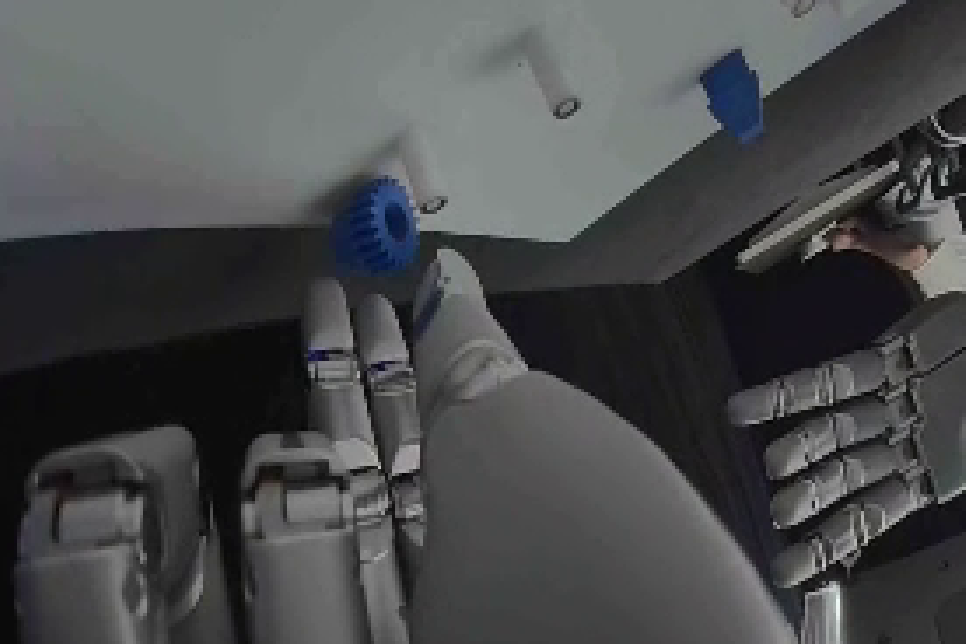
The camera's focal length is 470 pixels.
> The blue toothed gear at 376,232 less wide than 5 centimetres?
yes
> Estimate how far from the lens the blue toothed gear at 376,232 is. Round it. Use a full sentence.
The depth of the blue toothed gear at 376,232 is 13 centimetres.
